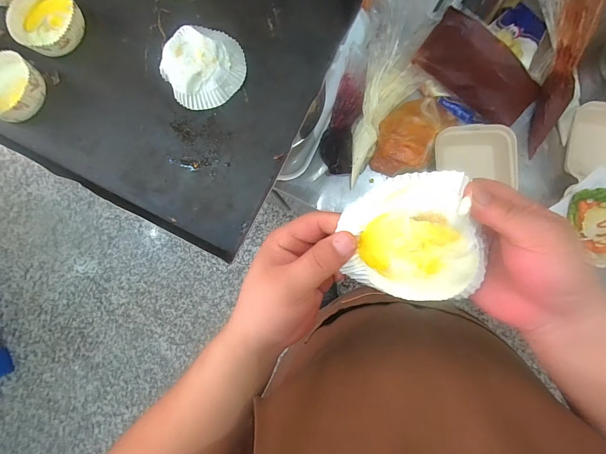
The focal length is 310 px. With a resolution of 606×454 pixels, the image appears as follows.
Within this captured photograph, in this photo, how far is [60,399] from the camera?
58.67 inches

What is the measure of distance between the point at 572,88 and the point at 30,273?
7.219 feet

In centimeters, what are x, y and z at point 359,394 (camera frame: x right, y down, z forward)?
(4.3, 12.7, 23.6)

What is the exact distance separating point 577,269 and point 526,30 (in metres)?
0.70

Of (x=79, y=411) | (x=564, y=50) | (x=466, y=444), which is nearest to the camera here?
(x=466, y=444)

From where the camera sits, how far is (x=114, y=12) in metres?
0.46

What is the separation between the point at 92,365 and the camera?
4.878 feet

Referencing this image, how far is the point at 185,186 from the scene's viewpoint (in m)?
0.42

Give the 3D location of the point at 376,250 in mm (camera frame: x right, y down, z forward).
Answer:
(57, 19, 241)

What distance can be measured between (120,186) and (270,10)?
0.32m

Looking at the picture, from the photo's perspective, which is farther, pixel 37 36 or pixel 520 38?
pixel 520 38

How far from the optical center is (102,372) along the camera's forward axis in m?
1.48

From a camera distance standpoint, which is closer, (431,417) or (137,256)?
(431,417)

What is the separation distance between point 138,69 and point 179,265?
118.2 cm

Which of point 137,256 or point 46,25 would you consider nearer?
point 46,25

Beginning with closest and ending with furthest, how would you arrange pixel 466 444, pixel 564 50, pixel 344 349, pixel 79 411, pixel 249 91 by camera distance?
pixel 466 444
pixel 344 349
pixel 249 91
pixel 564 50
pixel 79 411

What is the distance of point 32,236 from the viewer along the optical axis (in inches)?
63.59

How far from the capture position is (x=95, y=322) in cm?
151.8

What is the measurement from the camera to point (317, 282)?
0.23 meters

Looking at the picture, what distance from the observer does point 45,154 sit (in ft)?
1.42

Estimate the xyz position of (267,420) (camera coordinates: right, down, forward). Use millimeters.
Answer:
(-25, 138, 221)

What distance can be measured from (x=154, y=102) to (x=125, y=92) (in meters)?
0.05

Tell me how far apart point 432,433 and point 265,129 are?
0.36 m
